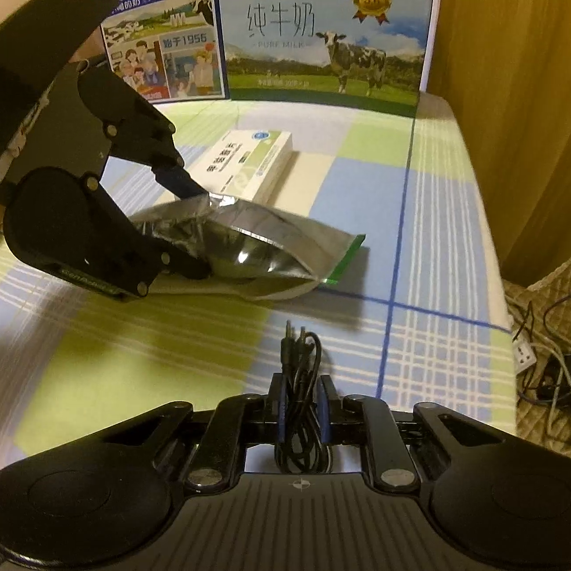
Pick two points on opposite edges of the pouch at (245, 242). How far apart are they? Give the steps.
True size ≈ 6.2 cm
Edge pixels: (242, 297), (249, 201)
Apparent size = sqrt((249 - 242)^2 + (297 - 201)^2) = 96 px
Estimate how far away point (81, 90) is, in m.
0.116
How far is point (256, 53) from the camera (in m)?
0.356
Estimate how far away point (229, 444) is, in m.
0.069
